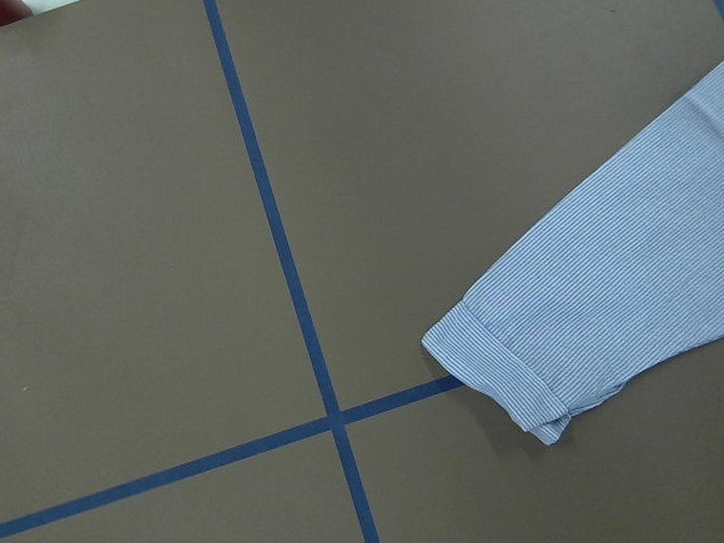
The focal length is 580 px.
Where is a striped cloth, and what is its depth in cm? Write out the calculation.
Pixel: (639, 271)
Edges: (585, 181), (719, 336)
Size in the image = sqrt((719 - 585)**2 + (336 - 181)**2) = 205 px
True size ~ 14.9 cm
Distance from the camera = focal length * true size / size in the image = 580 * 14.9 / 205 = 42.2 cm
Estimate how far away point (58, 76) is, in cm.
48.7
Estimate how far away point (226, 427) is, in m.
0.429
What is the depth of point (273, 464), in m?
0.423
